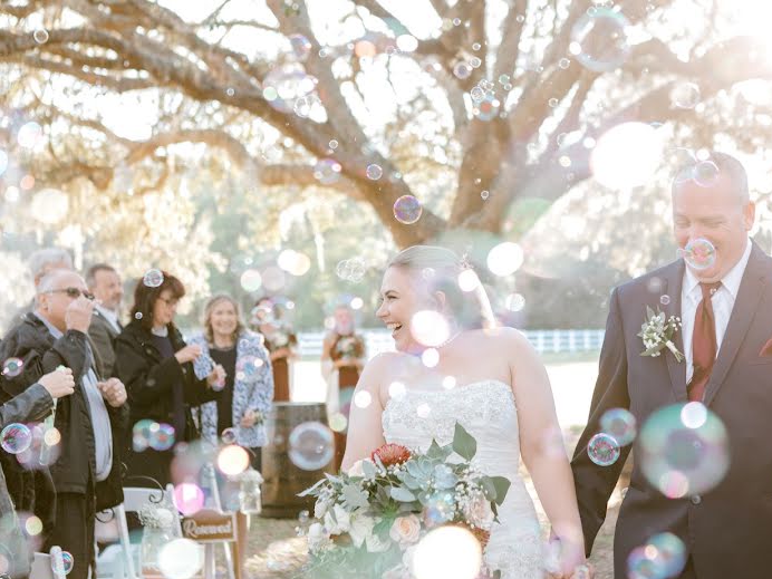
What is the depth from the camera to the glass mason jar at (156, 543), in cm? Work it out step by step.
Edge pixels: (153, 527), (153, 572)
True size across the line of sight ≈ 29.1 cm
Size in pixels = 572 - 527 = 45 px
Focal length ≈ 1130 px
Distance = focal length × true size / size in pixels = 1130 × 29.1 / 45 = 730.7 cm
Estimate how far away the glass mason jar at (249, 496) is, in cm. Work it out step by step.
Edge pixels: (251, 471), (249, 515)
True size across the line of sight ≈ 33.1 cm
Size in pixels = √((251 - 249)² + (515 - 471)²) = 44 px
Distance = focal length × true size / size in pixels = 1130 × 33.1 / 44 = 850.1 cm
